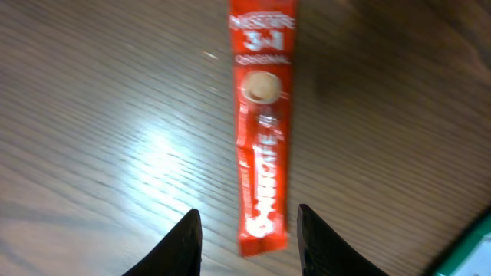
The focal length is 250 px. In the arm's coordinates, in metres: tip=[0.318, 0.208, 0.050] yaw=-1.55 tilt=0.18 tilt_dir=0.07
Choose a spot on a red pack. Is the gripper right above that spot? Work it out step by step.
Red pack: at (261, 19)
Going straight down, the gripper lands at: (244, 172)
Offset right in the picture ≈ 0.008 m
Offset up in the picture ≈ 0.084 m
Picture right, in the arm's axes = (cos(yaw), sin(yaw)) = (cos(-1.55), sin(-1.55)) = (0.021, -1.000)
Picture up, in the arm's axes = (-sin(yaw), cos(yaw)) = (1.000, 0.021)
Move = offset right × picture right + offset up × picture up = 0.008 × (0.021, -1.000) + 0.084 × (1.000, 0.021) = (0.084, -0.006) m
Goal = tip + move = (0.318, 0.208) + (0.084, -0.006) = (0.402, 0.202) m
Distance to move = √(0.084² + (-0.006)²) = 0.084 m
Lined up (within 0.02 m)? 0.084 ≥ 0.02, so no
